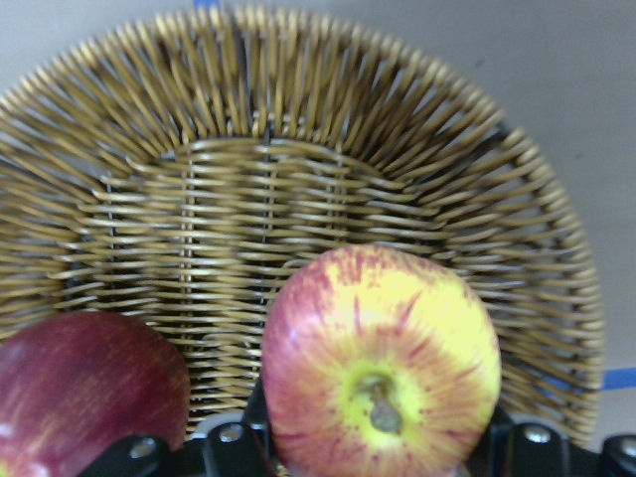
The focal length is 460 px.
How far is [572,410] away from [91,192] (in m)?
0.212

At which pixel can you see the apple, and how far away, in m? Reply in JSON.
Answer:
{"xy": [383, 357], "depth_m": 0.107}

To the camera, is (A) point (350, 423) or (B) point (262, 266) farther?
(B) point (262, 266)

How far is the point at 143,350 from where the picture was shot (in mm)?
171

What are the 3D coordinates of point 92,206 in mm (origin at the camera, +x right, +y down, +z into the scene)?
(-97, -13, 195)

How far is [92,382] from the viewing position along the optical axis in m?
0.151

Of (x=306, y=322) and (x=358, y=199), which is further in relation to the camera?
(x=358, y=199)

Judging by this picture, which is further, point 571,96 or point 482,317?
point 571,96

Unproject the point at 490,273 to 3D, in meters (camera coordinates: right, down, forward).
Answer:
(0.069, 0.015, 0.189)

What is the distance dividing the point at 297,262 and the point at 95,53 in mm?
108

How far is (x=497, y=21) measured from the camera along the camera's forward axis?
19.4 cm

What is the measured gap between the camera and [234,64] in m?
0.167

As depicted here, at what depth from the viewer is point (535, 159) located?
6.42 inches

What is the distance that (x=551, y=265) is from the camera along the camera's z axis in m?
0.174

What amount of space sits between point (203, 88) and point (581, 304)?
0.536 feet

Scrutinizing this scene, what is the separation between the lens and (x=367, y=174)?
19.1cm

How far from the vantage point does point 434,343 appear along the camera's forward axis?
0.348 ft

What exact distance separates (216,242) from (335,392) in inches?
4.21
